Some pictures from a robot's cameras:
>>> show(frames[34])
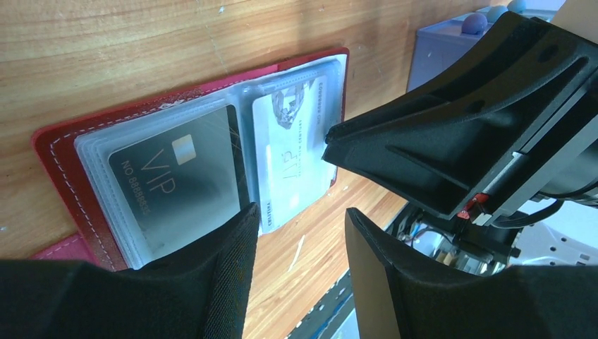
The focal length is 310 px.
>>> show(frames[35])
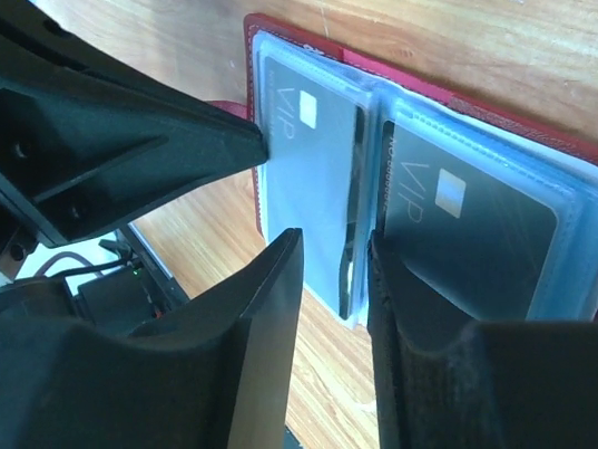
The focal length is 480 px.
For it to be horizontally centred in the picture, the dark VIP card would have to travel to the left.
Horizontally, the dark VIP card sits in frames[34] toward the left.
